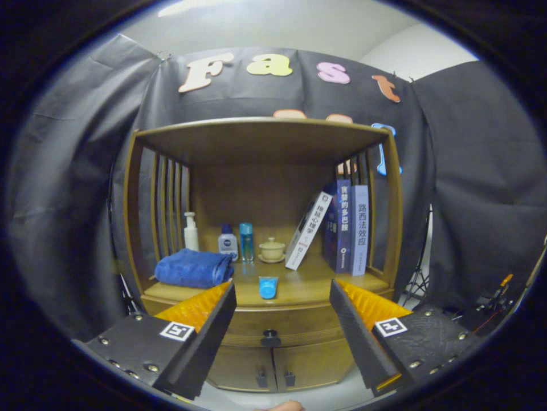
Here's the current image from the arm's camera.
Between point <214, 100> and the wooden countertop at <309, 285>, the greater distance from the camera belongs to point <214, 100>.
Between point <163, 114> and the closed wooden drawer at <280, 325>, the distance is 995 mm.
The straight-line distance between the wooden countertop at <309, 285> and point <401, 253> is 741 mm.
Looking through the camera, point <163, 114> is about 664 mm away.
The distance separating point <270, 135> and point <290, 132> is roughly 46 mm.
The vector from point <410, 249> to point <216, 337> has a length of 1095 mm.
